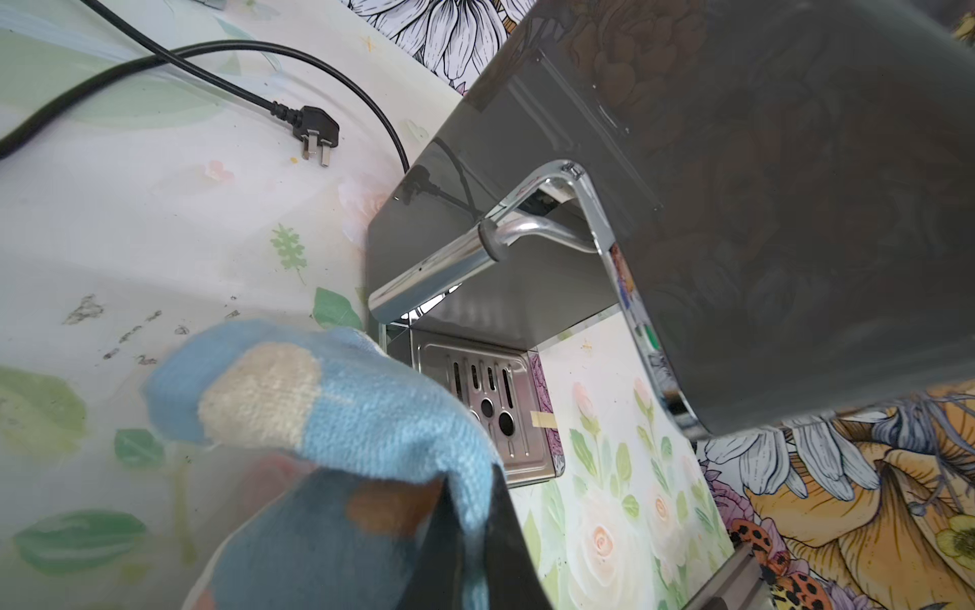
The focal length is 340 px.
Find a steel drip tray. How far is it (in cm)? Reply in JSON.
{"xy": [485, 373], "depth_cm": 27.0}
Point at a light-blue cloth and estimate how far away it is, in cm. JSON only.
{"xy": [387, 426], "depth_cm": 8.2}
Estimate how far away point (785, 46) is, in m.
0.098
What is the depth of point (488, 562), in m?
0.065
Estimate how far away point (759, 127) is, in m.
0.097
